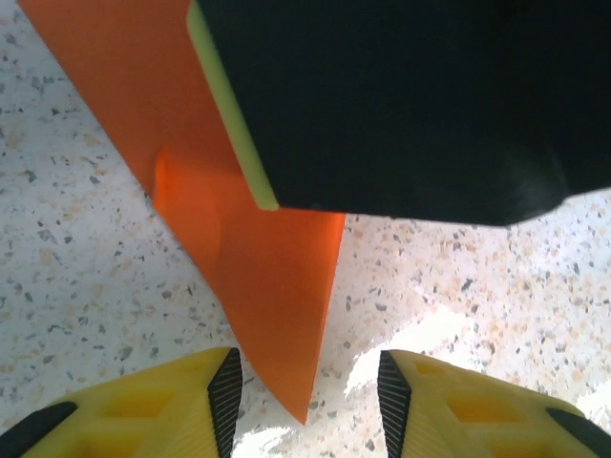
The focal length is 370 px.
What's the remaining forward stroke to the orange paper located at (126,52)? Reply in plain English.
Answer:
That'd be 54mm.
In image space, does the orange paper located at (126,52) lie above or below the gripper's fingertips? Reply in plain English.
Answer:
The orange paper located at (126,52) appears above the gripper's fingertips in the image.
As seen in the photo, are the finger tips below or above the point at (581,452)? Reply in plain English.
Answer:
In the photo, the finger tips are above the point at (581,452).
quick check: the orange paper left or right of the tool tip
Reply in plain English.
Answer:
left
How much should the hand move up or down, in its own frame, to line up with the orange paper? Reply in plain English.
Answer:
70mm up relative to the gripper axis.
